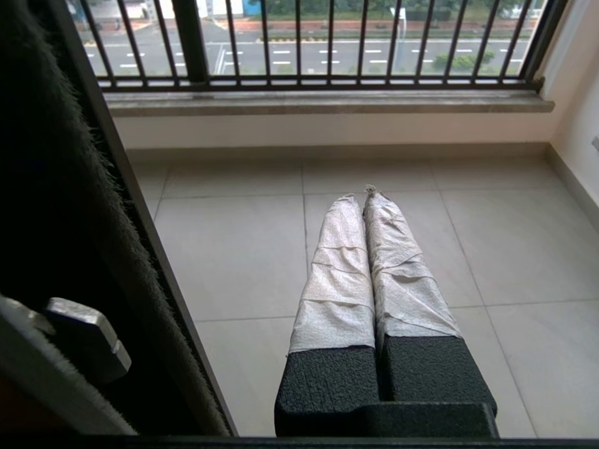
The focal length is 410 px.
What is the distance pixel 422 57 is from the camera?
165.0cm

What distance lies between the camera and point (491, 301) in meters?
1.333

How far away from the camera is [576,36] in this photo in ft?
4.943

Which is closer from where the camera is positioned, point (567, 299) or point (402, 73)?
point (567, 299)

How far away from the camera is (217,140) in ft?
5.774

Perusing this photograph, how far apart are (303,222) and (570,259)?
3.351 ft

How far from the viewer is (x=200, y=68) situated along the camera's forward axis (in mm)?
1642

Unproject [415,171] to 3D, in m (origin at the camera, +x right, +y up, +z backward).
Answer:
(0.519, 0.233, -1.790)

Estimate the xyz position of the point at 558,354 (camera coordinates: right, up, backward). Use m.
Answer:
(0.808, -0.407, -1.199)

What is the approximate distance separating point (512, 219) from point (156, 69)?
1.554 meters

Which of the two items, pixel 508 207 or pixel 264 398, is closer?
pixel 264 398

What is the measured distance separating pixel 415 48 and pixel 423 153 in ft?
1.498

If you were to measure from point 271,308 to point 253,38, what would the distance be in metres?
1.034

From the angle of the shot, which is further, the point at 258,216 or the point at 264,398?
the point at 258,216

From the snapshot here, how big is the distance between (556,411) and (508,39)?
4.621ft

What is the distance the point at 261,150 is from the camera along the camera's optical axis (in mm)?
1810

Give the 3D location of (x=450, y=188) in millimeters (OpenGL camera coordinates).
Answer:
(649, 155, -1716)

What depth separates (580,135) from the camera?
1643 mm

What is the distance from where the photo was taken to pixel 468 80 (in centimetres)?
171.0

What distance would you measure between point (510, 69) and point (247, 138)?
119.0 cm

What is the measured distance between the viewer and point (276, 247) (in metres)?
1.503
